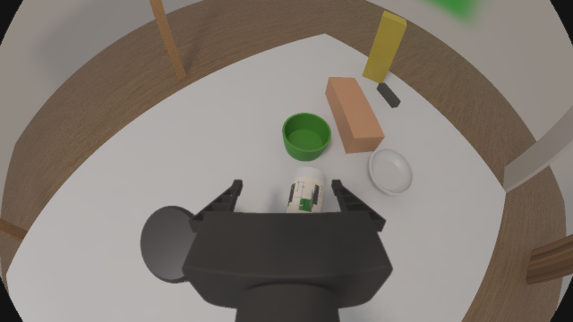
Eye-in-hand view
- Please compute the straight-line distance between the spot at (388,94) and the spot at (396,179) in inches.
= 8.2
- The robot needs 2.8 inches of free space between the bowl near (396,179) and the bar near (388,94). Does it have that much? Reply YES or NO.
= YES
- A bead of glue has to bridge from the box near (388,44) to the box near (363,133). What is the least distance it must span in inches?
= 3.7
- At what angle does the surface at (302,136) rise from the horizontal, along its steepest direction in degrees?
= 0
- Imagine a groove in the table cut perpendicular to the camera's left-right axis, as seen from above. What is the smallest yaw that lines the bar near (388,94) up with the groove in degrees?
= 22
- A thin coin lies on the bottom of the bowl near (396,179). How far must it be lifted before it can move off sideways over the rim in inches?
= 0.6
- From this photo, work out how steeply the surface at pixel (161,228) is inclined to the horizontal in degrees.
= 0
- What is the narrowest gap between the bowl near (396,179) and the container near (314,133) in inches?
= 2.8
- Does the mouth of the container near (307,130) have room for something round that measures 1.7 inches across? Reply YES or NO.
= YES
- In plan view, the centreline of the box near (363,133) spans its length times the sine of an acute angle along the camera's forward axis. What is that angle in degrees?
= 83
